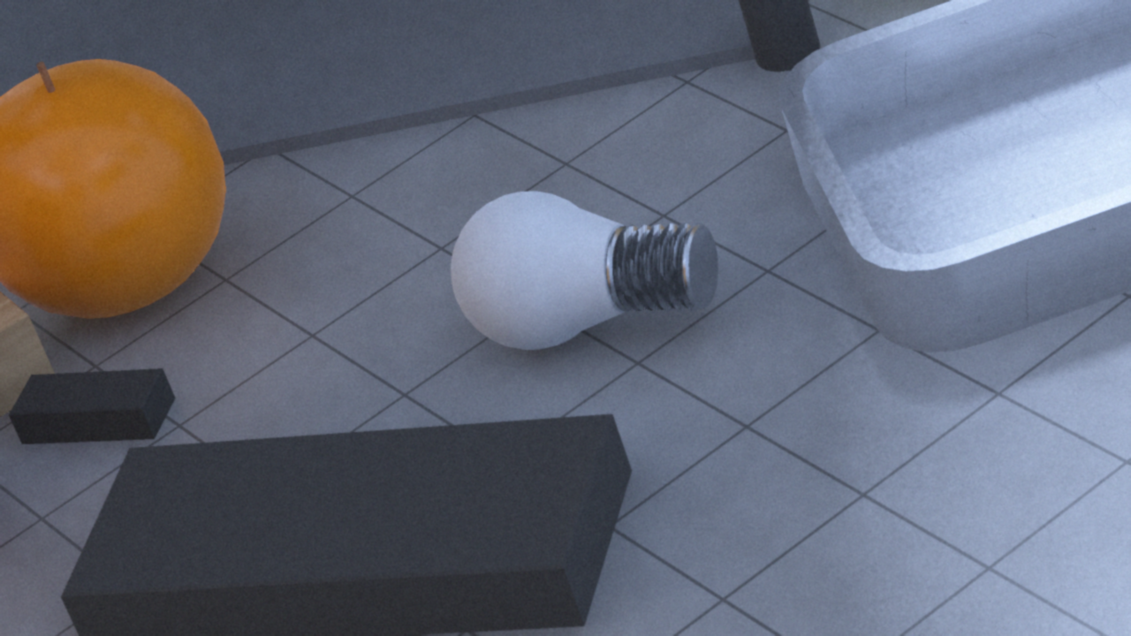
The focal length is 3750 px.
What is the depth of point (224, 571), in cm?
104.0
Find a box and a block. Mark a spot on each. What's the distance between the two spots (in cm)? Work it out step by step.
Box: pixel (356, 533), depth ≈ 103.8 cm
Block: pixel (92, 406), depth ≈ 113.9 cm
Offset across the image ≈ 9.2 cm
Depth offset = 113.9 - 103.8 = 10.1 cm
Straight-line distance = √(offset across the image² + depth offset²) = √(9.2² + 10.1²) = 13.7 cm
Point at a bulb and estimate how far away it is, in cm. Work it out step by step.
Pixel: (572, 269)
Edge pixels: (453, 289), (705, 227)
Size in the image = √((705 - 453)² + (289 - 227)²) = 260 px
Real size ≈ 7.7 cm
Distance from the camera = focal length × real size / size in the image = 3750 × 7.7 / 260 = 111.1 cm
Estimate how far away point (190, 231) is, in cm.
116.7
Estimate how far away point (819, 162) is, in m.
1.11
